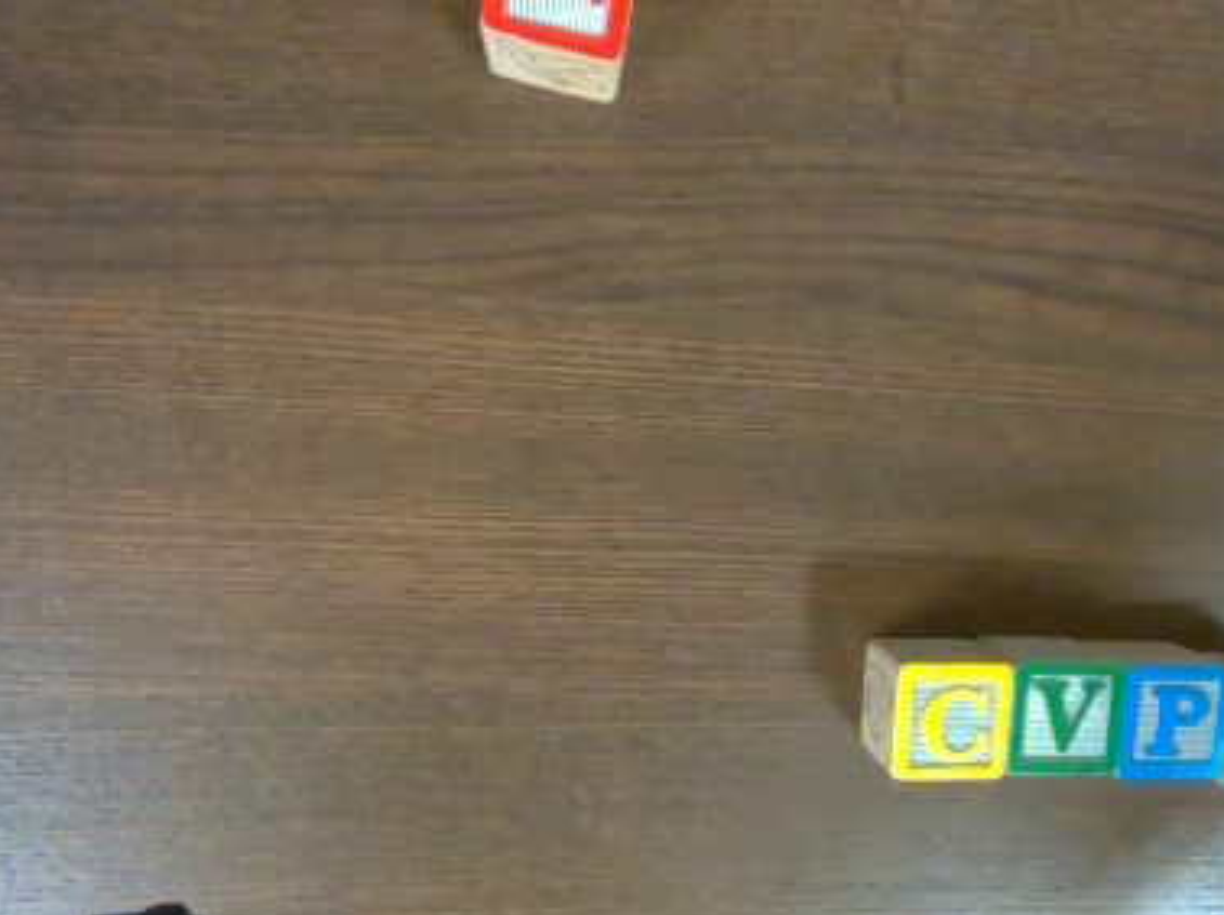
- What would you say the width of the yellow block at pixel (956, 695) is? Answer in cm. Digits only.
= 3.0
- what is distance of the yellow block at pixel (956, 695) to the camera
Answer in cm. Digits only.
= 26.1
